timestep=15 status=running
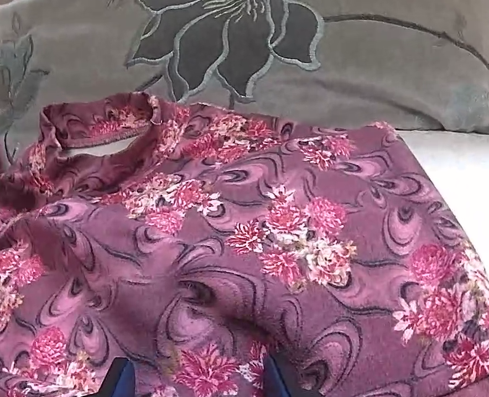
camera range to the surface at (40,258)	163 mm.
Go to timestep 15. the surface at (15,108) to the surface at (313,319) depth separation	176 mm.
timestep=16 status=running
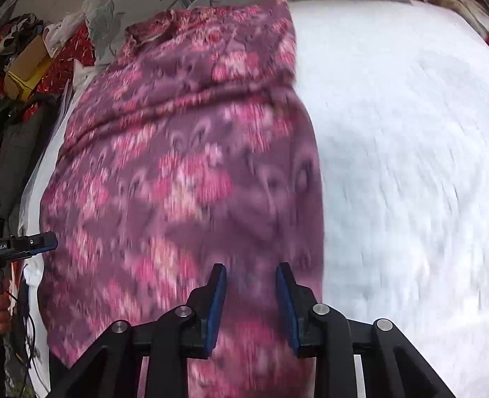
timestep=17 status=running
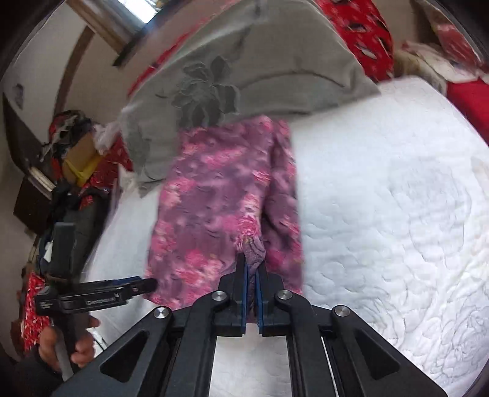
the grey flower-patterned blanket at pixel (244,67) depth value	261 mm.
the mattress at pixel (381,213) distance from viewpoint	132 mm.
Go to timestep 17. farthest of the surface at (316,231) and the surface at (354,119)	The surface at (354,119).
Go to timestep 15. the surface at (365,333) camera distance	105 mm.
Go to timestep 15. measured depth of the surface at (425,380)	88 mm.
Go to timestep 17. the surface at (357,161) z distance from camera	174 mm.
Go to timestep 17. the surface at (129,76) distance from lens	581 mm.
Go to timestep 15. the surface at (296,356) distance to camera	106 mm.
